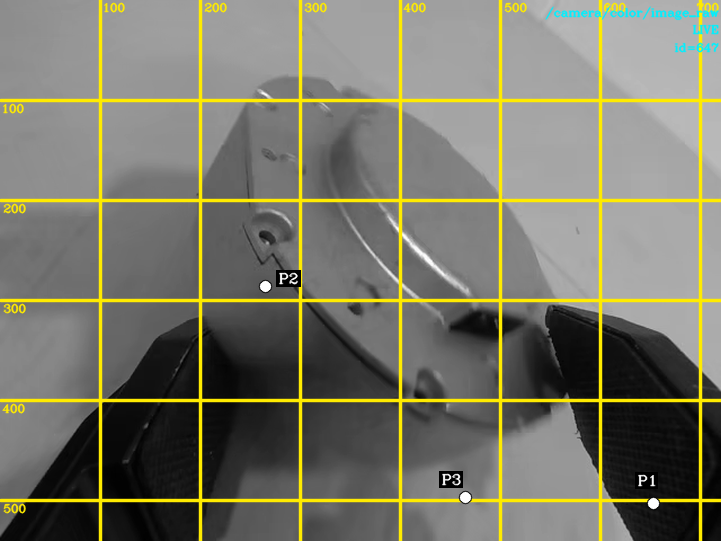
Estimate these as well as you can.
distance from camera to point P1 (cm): 7
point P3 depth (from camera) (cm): 12
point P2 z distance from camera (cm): 7
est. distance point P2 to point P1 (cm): 7
